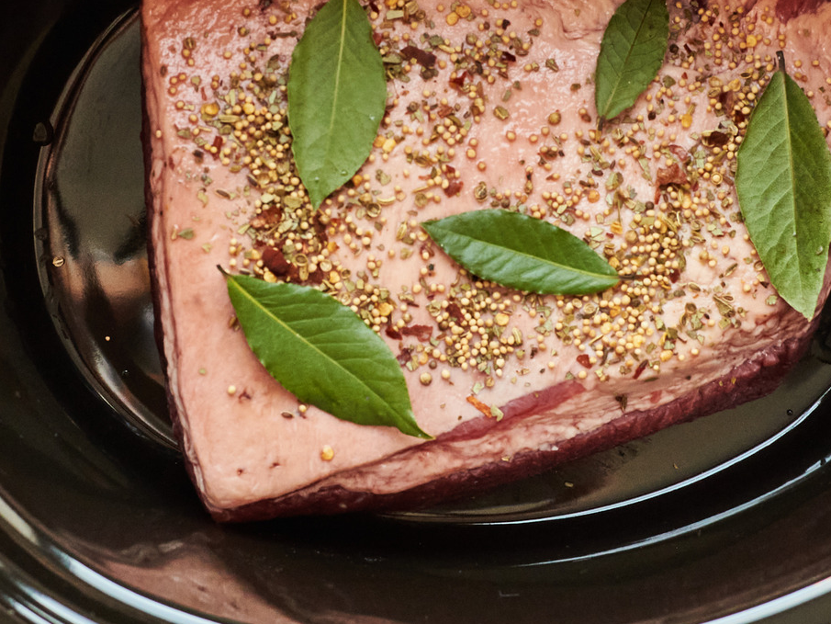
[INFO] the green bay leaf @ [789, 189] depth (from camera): 11.3in
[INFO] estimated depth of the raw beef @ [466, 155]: 11.4in
